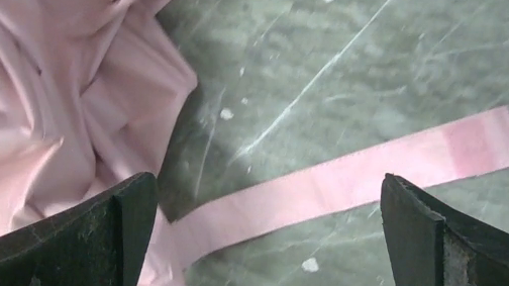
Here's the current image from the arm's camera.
Input: Relative to the fabric at pixel [0, 60], which way is the strap at pixel [353, 181] in the photo: right or left?
Output: right
Input: Vertical direction only, in the image: which way is the fabric at pixel [0, 60] from the strap at pixel [353, 181], up or down?
Output: up
